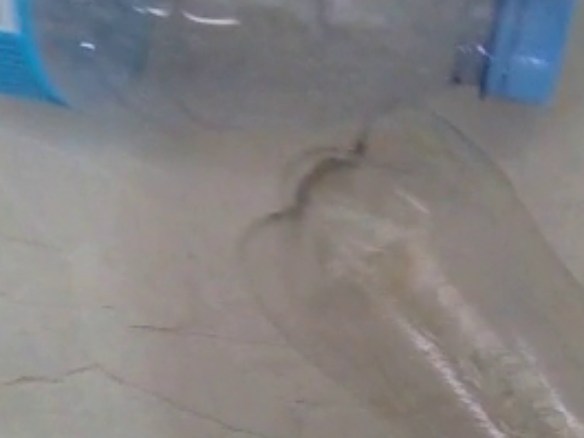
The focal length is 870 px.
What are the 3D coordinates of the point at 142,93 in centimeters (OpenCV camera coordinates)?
(-3.5, -2.9, 20.6)

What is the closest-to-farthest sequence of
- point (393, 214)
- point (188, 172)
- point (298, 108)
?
point (393, 214)
point (298, 108)
point (188, 172)

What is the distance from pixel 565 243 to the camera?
0.226m

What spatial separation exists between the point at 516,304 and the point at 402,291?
0.092 ft

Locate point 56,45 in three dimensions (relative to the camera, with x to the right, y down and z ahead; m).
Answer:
(-0.052, -0.038, 0.195)

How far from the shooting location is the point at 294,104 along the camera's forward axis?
0.725 ft

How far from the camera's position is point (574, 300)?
0.702 ft

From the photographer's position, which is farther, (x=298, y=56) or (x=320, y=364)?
(x=320, y=364)

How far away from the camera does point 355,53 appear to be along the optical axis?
8.21 inches

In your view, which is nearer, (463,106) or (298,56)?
(298,56)

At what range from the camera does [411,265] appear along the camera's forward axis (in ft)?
0.626

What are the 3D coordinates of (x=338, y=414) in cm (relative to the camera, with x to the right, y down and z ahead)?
(1.3, 5.3, 23.1)

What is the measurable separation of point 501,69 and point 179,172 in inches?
3.77

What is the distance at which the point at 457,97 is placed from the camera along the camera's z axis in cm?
23.7

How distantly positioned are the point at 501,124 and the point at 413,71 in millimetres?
39

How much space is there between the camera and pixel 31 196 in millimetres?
256

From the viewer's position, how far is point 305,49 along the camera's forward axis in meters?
0.210

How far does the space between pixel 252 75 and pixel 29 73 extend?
5.3cm

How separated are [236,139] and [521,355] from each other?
10.2 centimetres

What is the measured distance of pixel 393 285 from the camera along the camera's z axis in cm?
19.1

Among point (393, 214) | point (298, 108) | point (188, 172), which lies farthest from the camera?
point (188, 172)

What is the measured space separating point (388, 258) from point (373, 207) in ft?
0.039
